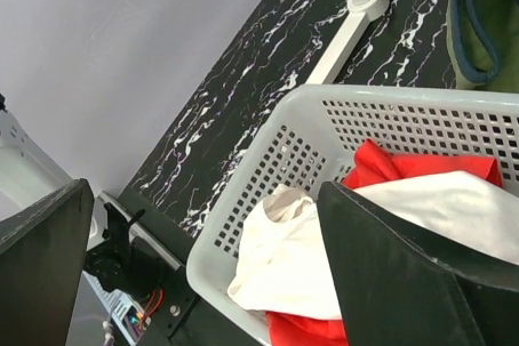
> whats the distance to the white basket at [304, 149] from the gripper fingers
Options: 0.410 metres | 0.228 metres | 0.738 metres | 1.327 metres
0.410 metres
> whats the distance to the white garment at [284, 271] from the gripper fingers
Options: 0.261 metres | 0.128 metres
0.261 metres
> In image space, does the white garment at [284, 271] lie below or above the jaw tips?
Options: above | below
below
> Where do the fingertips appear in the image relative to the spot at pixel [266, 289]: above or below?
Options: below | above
above
